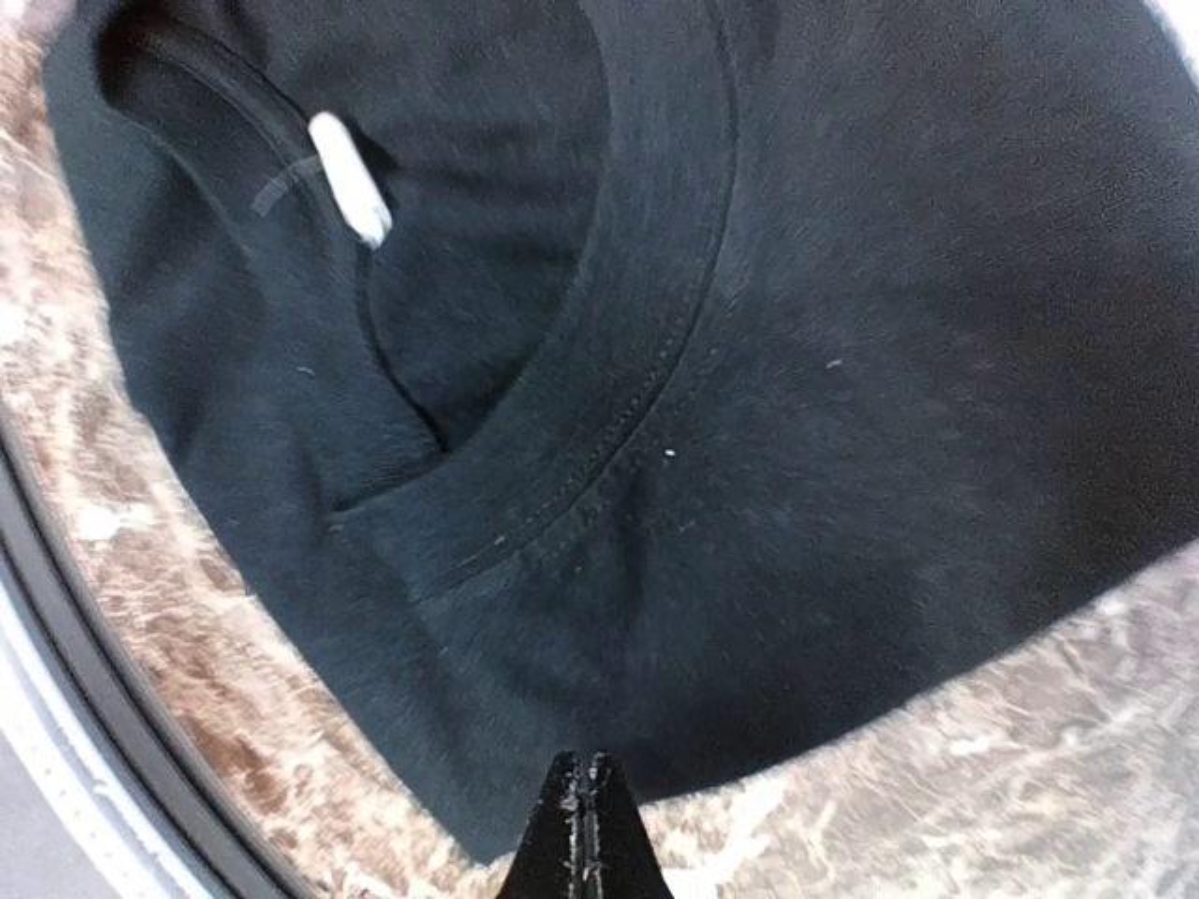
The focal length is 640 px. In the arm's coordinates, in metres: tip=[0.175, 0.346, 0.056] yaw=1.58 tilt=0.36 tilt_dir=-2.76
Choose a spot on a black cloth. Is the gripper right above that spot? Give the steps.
Black cloth: pixel (752, 383)
Where the gripper would land: (602, 709)
Offset right in the picture ≈ 0.026 m
Offset up in the picture ≈ 0.062 m
Picture right, in the arm's axes = (cos(yaw), sin(yaw)) = (cos(1.58), sin(1.58)) = (-0.009, 1.000)
Picture up, in the arm's axes = (-sin(yaw), cos(yaw)) = (-1.000, -0.009)
Move = offset right × picture right + offset up × picture up = 0.026 × (-0.009, 1.000) + 0.062 × (-1.000, -0.009) = (-0.062, 0.025) m
Goal = tip + move = (0.175, 0.346) + (-0.062, 0.025) = (0.113, 0.371) m
Distance to move = √((-0.062)² + 0.025²) = 0.067 m
Lined up (within 0.02 m)? 0.067 ≥ 0.02, so no
